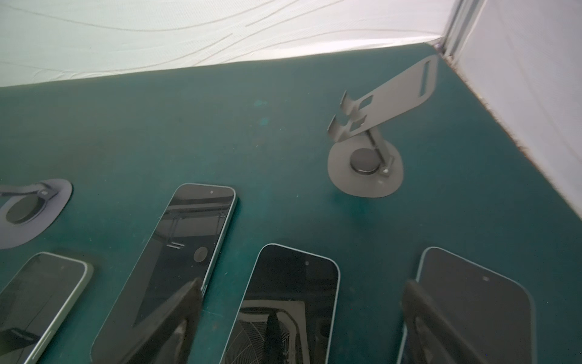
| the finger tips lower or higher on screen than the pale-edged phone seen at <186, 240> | lower |
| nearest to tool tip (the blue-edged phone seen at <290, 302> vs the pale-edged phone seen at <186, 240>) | the blue-edged phone |
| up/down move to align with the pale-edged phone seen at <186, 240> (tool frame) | down by 5.4 cm |
